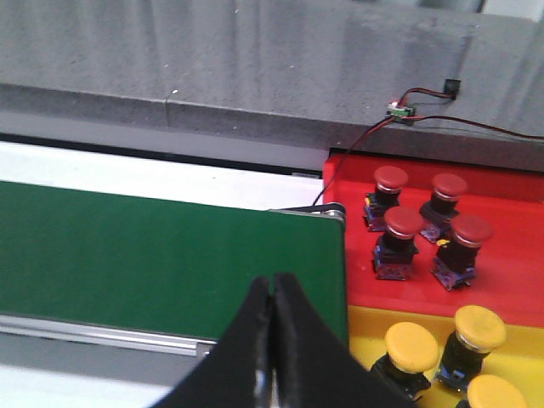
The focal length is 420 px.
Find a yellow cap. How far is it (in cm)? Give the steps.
Location: (412, 348)
Edges: (390, 357), (432, 336)
Apparent span = sqrt((432 - 390)**2 + (357 - 336)**2) = 47 px
Physical span ~ 3.6 cm
Distance = focal length * physical span / apparent span = 420 * 3.6 / 47 = 32.2 cm
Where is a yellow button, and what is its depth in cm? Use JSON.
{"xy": [480, 327], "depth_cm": 31.1}
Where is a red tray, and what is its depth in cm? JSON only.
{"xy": [507, 197], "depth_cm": 56.8}
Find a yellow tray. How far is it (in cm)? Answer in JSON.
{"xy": [518, 361], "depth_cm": 37.8}
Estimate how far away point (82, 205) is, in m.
0.406
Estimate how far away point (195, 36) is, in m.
0.732
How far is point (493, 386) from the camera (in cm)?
27.5
